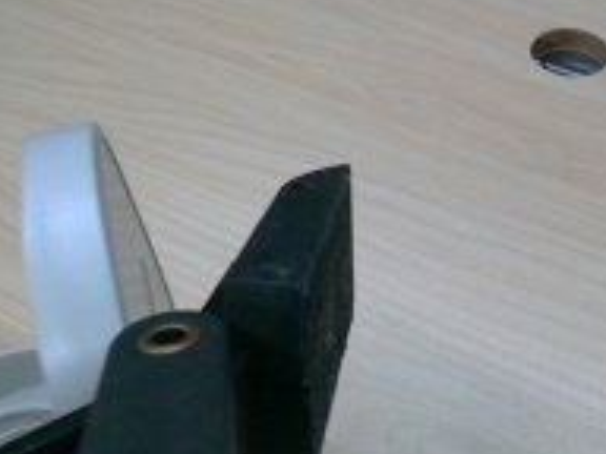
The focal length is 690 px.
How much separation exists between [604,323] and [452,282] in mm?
69

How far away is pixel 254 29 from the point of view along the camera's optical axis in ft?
1.50

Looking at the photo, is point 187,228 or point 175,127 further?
point 175,127

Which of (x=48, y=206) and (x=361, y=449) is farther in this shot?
(x=361, y=449)

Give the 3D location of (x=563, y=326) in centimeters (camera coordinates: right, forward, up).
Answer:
(11.2, 28.5, -4.4)

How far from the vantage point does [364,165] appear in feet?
1.20

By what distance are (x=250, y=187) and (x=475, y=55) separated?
16.1 cm

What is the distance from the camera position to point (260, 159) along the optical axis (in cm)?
38.0

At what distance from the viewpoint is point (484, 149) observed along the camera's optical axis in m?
0.36

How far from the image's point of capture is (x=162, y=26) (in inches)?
18.78

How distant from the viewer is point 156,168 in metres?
0.39

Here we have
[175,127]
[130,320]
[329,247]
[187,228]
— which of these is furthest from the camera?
[175,127]

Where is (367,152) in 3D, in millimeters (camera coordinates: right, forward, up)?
(35, 370, 40)

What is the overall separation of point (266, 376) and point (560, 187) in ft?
0.95

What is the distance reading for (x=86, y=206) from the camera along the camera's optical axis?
0.12m

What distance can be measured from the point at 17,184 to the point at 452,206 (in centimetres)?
23.3

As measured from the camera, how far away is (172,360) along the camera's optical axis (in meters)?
0.07

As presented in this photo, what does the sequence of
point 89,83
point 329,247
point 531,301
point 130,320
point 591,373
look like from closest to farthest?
point 329,247, point 130,320, point 591,373, point 531,301, point 89,83

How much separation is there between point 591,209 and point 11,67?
14.56 inches

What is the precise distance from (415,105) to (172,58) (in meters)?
0.16

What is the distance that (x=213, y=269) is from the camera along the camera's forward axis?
339 millimetres

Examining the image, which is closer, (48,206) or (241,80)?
(48,206)

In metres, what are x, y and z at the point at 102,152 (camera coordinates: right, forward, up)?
(-0.036, 0.134, 0.014)
